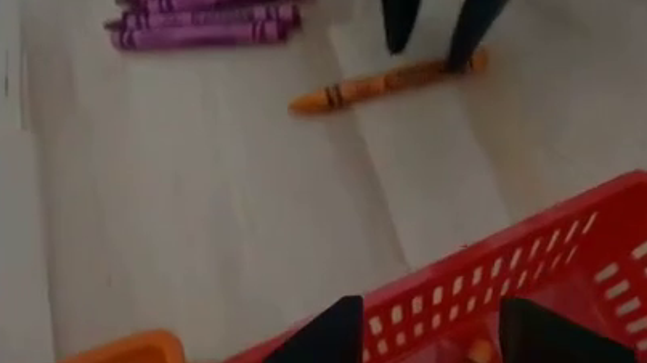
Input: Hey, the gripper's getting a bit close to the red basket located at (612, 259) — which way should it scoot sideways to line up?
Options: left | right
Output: right
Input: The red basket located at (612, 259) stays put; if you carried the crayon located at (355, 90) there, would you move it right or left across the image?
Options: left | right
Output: right
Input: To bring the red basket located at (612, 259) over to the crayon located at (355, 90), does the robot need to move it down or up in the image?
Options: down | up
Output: up
